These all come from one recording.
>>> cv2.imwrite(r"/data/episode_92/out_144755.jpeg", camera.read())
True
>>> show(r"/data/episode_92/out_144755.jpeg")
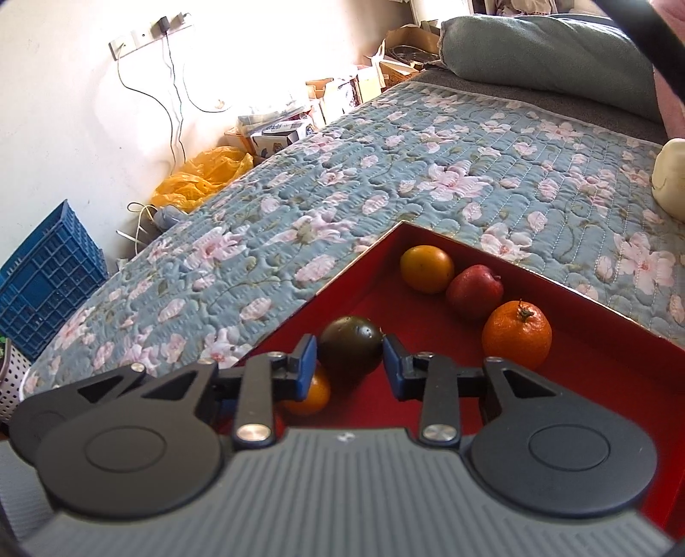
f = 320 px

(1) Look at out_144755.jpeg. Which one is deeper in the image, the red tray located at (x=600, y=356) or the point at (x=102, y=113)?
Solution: point at (x=102, y=113)
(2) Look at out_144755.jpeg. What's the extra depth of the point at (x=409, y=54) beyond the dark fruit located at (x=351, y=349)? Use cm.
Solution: 147.6
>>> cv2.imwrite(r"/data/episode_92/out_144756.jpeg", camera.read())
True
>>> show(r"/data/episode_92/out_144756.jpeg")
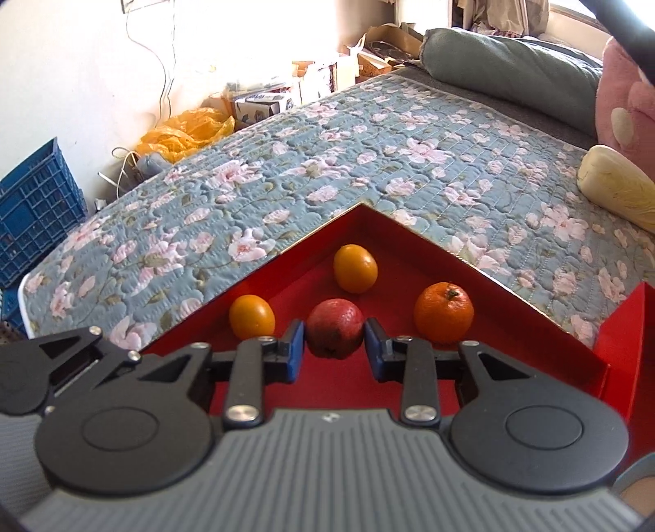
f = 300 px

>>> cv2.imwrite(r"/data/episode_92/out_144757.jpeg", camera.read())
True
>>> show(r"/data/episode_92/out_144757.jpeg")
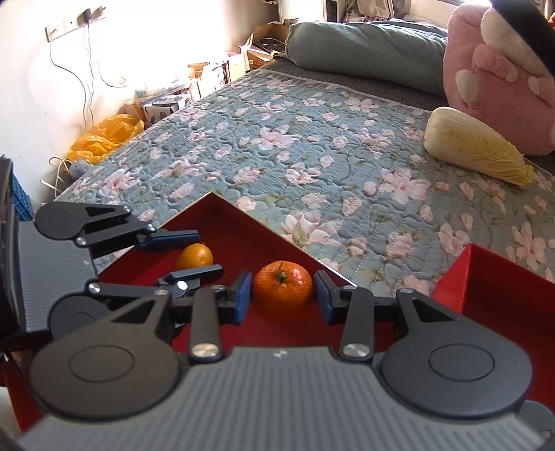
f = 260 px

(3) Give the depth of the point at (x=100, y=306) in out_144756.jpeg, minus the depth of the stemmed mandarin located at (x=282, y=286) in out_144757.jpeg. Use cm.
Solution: 10.1
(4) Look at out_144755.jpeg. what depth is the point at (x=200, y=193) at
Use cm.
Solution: 100.6
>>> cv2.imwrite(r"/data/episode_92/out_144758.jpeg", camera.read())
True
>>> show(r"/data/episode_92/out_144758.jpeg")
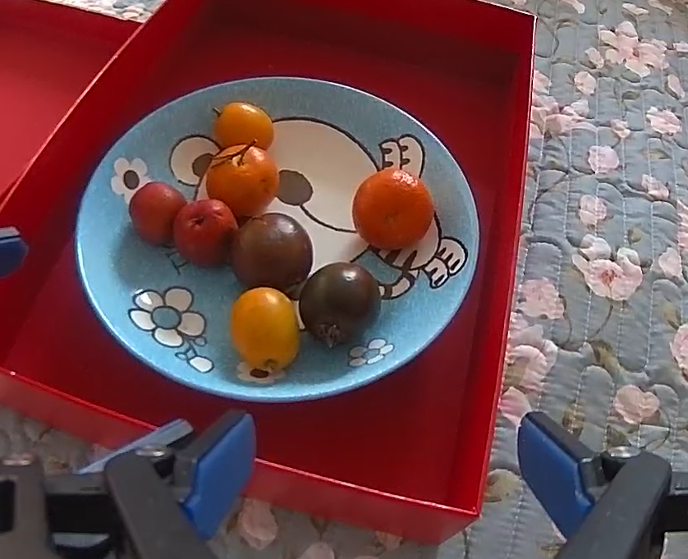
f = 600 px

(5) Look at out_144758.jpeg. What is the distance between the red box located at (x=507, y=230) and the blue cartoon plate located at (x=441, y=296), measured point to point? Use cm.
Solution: 4.6
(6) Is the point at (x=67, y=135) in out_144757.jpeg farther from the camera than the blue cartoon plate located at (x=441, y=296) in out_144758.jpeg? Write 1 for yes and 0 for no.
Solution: 1
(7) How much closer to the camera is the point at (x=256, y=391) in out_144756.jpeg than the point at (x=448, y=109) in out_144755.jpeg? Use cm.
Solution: 36.6
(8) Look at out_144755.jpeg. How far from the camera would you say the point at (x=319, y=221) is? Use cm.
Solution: 29.7
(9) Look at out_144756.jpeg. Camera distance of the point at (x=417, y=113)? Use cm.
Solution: 46.9
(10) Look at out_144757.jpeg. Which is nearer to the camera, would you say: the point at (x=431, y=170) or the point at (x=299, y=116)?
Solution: point at (x=431, y=170)
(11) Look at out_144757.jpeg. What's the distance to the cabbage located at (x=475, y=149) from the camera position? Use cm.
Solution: 28.3
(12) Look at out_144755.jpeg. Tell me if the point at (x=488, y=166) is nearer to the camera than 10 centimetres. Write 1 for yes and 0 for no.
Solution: 0
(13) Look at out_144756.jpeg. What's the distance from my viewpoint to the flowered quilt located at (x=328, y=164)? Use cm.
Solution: 36.3
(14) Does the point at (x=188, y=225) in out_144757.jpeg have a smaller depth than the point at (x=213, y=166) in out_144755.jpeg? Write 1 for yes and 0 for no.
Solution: 1
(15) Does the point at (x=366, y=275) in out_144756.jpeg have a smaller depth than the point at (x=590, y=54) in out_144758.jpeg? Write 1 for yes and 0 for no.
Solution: 1
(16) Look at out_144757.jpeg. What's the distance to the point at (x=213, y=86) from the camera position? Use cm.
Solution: 135.6
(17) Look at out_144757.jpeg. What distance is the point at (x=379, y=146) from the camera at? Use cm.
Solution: 35.9
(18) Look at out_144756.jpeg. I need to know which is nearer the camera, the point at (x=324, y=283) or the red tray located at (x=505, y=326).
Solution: red tray located at (x=505, y=326)
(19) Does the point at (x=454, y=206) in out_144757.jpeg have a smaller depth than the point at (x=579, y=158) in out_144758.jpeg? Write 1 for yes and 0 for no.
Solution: 1
